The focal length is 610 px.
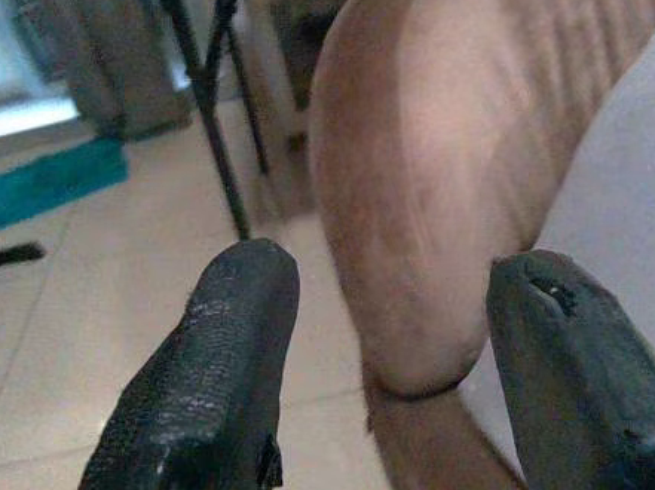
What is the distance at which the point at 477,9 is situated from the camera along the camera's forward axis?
593 millimetres

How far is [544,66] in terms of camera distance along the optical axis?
62.0 centimetres

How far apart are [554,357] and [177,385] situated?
0.143ft

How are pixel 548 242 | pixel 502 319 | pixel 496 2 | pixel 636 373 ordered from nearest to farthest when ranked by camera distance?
pixel 636 373
pixel 502 319
pixel 548 242
pixel 496 2

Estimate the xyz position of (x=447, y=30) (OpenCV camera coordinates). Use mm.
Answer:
(116, -205, 572)

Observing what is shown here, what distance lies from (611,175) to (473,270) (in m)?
0.139

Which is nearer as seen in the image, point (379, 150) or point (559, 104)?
point (379, 150)

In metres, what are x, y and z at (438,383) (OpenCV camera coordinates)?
(0.102, 0.125, 0.551)

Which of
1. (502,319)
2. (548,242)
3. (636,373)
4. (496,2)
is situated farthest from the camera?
(496,2)

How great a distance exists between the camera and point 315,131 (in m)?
0.532

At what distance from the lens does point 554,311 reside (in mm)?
76

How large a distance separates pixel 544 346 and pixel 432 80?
1.629ft

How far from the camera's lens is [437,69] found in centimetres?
55.0

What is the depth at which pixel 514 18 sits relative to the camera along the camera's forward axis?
1.991ft

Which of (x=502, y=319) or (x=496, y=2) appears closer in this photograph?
(x=502, y=319)

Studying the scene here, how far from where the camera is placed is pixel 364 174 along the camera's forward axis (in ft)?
1.628

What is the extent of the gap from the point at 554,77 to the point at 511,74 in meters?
0.055

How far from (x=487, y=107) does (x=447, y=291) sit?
0.643 ft

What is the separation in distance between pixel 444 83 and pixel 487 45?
0.278 feet

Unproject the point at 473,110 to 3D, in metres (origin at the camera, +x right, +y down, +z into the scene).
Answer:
(0.138, -0.127, 0.567)

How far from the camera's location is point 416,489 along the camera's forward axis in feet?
1.810

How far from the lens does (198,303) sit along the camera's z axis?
3.08 inches

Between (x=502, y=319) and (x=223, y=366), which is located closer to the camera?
(x=223, y=366)
